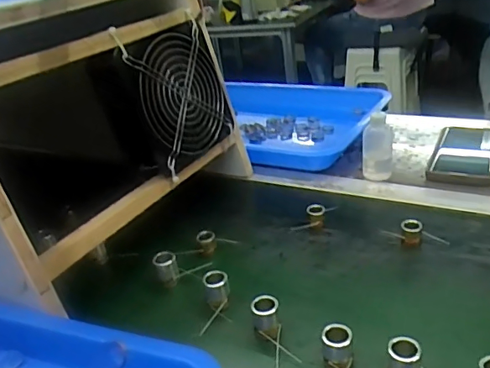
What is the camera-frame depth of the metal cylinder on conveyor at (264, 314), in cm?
41.7
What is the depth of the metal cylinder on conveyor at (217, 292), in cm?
45.2
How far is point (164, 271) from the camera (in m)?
0.482
